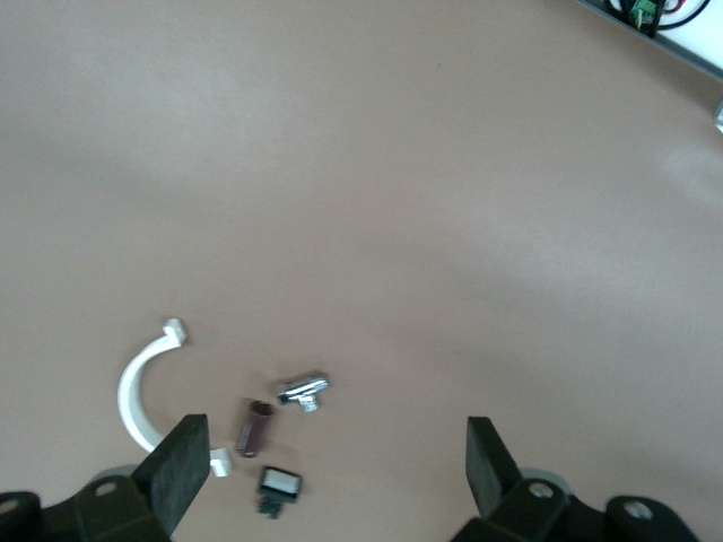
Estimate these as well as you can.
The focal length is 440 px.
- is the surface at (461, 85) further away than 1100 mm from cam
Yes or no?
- no
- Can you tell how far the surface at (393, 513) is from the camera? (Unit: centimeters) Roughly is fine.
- approx. 57 cm
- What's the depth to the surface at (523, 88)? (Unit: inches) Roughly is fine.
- approx. 18 in
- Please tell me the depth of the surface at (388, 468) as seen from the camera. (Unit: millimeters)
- approx. 559 mm
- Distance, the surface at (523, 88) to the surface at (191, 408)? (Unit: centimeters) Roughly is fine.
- approx. 53 cm
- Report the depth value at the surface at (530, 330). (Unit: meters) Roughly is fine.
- approx. 0.53 m
